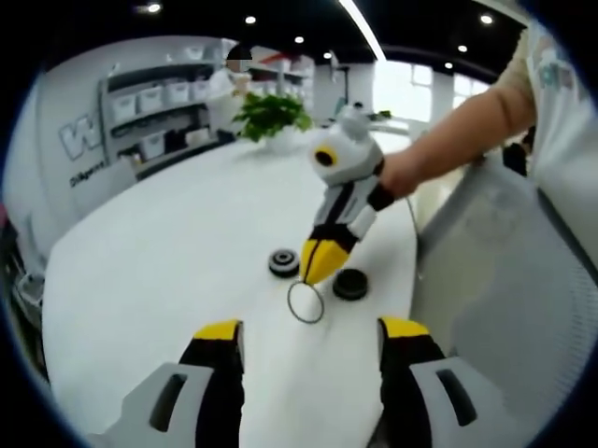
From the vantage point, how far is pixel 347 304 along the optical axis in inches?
8.80

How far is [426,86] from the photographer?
325.0 centimetres

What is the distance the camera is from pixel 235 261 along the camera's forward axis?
0.29 meters

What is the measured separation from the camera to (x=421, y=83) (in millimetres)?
3269

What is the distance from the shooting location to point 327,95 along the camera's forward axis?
165.96 inches

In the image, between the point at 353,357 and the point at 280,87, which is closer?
the point at 353,357

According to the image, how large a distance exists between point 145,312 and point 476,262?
46.6 cm

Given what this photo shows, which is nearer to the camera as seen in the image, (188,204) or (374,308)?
(374,308)

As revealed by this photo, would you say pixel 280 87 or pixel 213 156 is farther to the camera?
pixel 280 87

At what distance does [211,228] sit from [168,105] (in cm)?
206.1

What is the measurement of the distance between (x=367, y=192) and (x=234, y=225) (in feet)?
0.90

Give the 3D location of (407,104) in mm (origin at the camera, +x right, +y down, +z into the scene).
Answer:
(2521, -3118, 3728)

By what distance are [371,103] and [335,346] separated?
5.42 m

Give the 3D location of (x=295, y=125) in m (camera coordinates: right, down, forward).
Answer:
(-0.045, -0.463, 0.796)

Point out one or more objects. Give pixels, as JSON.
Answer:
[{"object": "ring", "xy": [306, 301]}]

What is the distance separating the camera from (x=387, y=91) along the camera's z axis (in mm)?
3773

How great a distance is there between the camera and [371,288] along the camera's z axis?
0.24m

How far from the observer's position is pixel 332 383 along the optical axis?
0.481ft
